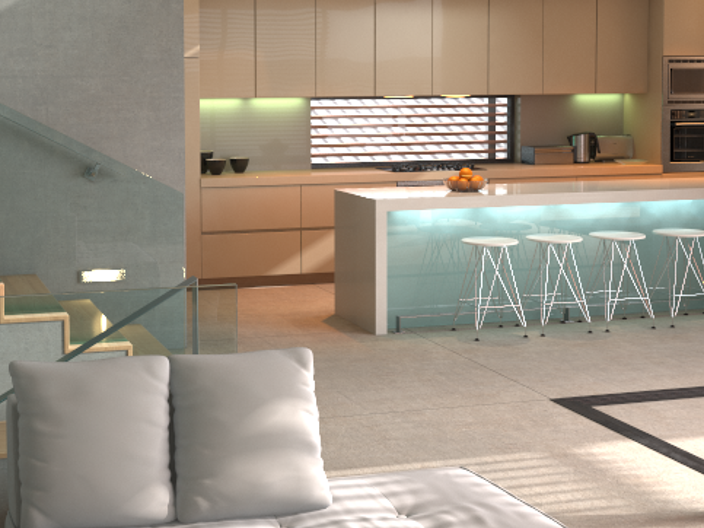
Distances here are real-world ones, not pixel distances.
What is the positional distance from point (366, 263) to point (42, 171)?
2.88 metres

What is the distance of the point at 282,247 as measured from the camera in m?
10.5

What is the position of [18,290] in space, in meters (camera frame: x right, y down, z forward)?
(-1.69, 0.14, 6.47)

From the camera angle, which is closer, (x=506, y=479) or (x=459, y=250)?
(x=506, y=479)

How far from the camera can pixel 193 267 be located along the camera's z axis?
1025 cm

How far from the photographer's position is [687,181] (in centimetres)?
993

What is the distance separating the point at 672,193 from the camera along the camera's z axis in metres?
9.30

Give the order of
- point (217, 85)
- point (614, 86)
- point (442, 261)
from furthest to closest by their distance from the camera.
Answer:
1. point (614, 86)
2. point (217, 85)
3. point (442, 261)

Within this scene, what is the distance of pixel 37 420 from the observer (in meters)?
3.77

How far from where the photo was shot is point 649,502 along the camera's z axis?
5.42 metres

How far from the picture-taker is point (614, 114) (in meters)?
12.1

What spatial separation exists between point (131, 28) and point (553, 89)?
4778 millimetres

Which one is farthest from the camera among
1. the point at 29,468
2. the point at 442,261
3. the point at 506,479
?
the point at 442,261

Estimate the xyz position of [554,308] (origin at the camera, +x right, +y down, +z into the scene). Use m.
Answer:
(1.38, 0.29, 9.09)

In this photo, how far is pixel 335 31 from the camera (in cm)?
1063

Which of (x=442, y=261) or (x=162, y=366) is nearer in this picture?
(x=162, y=366)

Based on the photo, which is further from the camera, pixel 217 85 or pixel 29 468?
pixel 217 85

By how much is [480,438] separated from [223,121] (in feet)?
17.1

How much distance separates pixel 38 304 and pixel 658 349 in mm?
4931

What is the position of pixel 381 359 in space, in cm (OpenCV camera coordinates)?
(17, 57, 793)

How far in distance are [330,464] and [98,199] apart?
72.7 inches

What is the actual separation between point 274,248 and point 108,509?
671 cm

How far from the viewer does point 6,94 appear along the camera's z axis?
24.9ft
